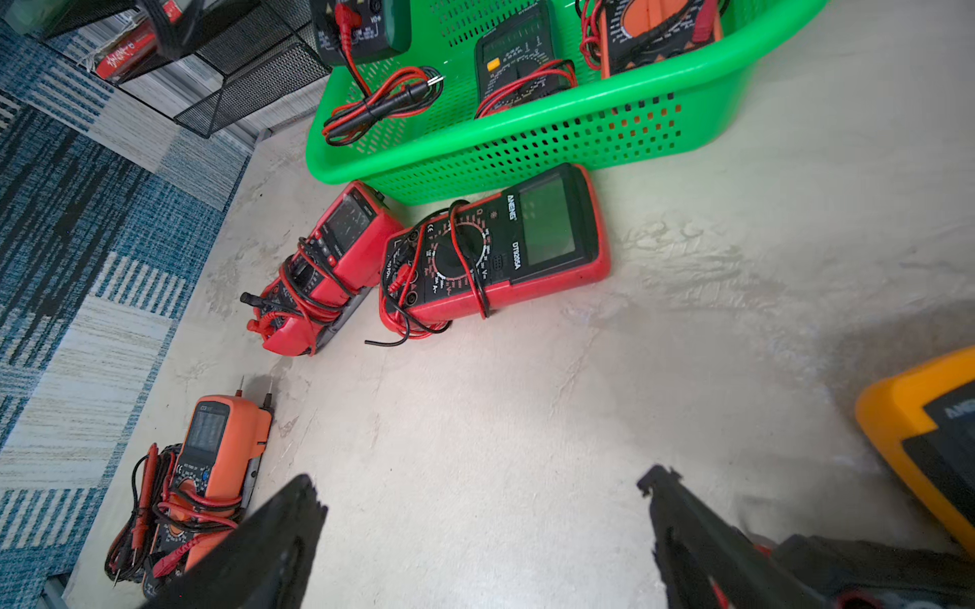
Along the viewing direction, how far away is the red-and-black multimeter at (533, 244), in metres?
0.244 metres.
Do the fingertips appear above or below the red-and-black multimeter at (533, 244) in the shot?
Below.
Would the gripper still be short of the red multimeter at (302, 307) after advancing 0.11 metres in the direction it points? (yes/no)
Yes.
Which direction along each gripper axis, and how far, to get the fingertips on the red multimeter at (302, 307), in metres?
Left 0.171 metres, down 0.061 metres and forward 0.223 metres.
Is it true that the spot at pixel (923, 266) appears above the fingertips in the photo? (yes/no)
Yes.
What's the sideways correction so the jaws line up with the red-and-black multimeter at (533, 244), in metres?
Right 0.035 metres.
